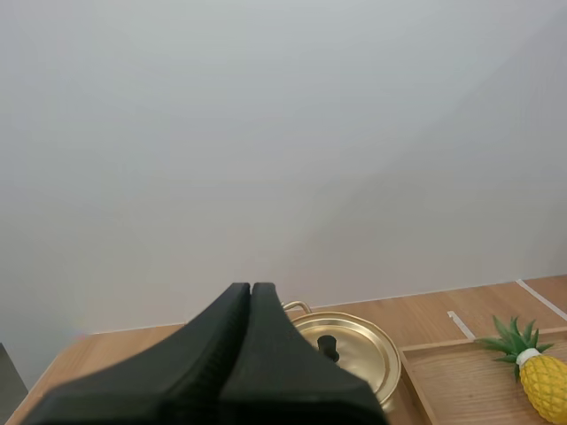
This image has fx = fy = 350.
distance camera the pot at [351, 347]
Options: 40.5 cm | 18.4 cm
40.5 cm
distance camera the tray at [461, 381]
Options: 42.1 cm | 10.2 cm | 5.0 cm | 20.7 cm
42.1 cm
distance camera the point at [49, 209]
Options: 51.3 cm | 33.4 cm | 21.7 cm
51.3 cm
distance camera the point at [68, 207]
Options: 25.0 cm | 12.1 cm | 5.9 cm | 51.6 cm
51.6 cm
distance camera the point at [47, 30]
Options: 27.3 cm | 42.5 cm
42.5 cm
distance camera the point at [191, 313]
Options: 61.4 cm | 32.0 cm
61.4 cm
